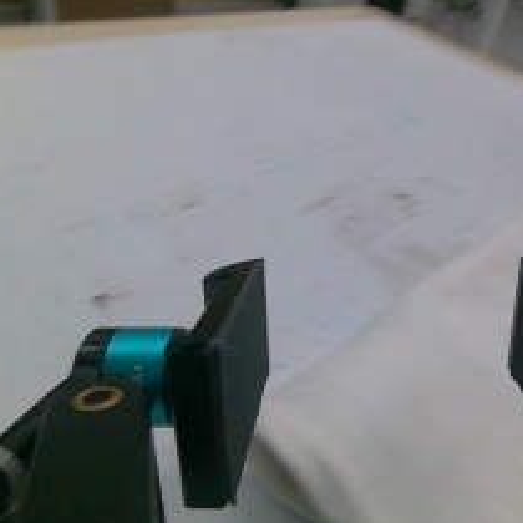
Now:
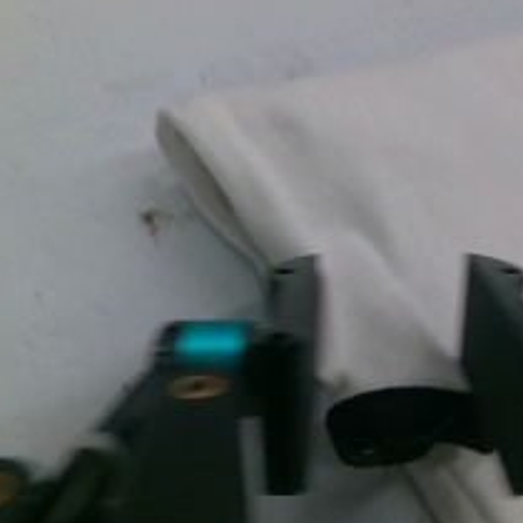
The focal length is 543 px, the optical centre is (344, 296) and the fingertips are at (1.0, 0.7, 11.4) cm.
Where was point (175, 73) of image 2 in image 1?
[108, 214]
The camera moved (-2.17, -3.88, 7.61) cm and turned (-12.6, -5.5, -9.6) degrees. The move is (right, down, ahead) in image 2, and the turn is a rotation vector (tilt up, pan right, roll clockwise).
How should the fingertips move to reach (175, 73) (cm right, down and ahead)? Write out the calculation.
In image 1: (108, 214)
Lens distortion: small
With the camera's turn undone = (108, 214) rotated by (12.6, 5.5, 9.6) degrees = (182, 55)
Disparity in y = 55 - 73 = -18 px
Pixels from centre = 55 - 296 = -241 px
Depth = (focal length · move down - pixels from centre · move ahead) / disparity = (543 · (-3.88) - (-241) · 7.61) / (-18) = (-2106.84 - (-1834.01)) / (-18) = -272.83 / (-18) = 15.2 cm
Right of the camera = (x - centre x) · depth / focal length = (175 - 344) · 15.2 / 543 = -4.7 cm
Down from the camera = (y - centre y) · depth / focal length = (73 - 296) · 15.2 / 543 = -6.2 cm
From the fingertips = (right, down, depth) - fingertips = (-4.7, -6.2, 15.2) - (1.0, 0.7, 11.4) = (-5.7, -6.9, 3.8) cm
Between the fingers? no
